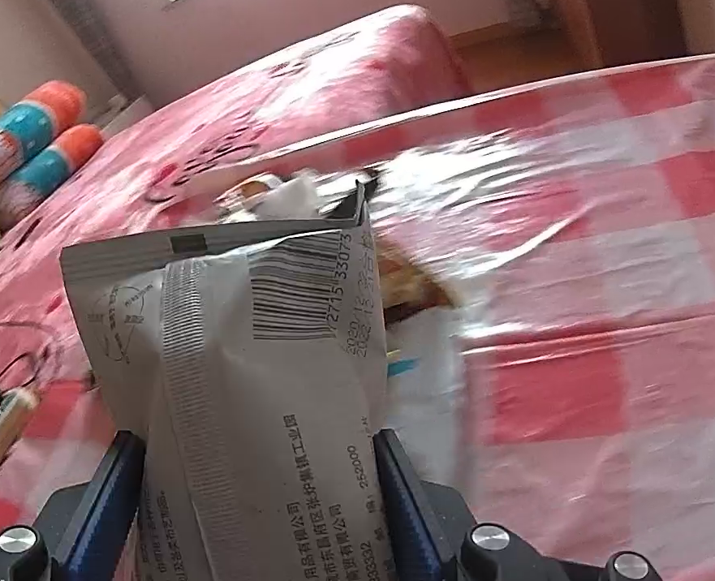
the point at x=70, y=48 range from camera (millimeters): 2474
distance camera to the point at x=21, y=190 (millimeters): 1608
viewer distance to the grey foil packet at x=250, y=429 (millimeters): 95
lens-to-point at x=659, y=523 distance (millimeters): 135
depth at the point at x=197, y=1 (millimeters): 2365
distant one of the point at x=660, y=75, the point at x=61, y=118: point at x=61, y=118
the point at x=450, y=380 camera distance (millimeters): 208
